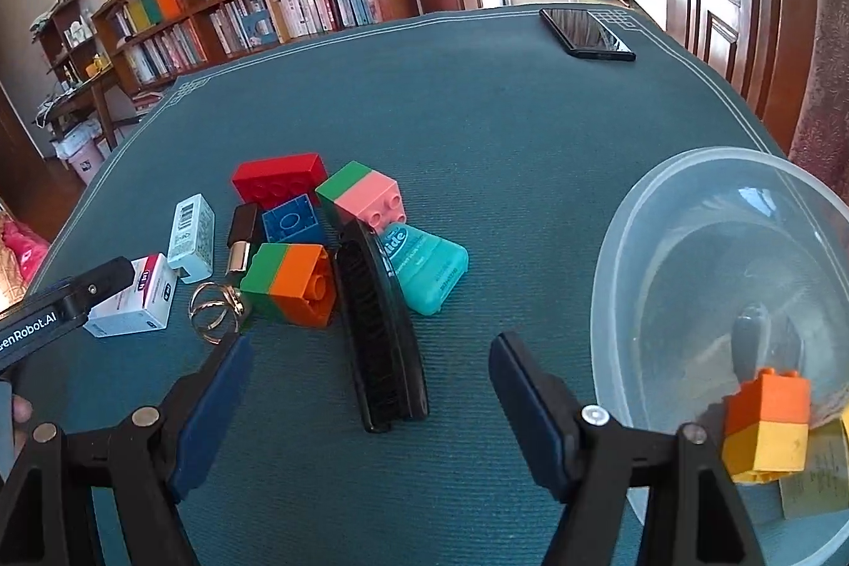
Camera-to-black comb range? The black comb lies at roughly 157 mm from the camera.
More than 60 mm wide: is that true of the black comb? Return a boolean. false
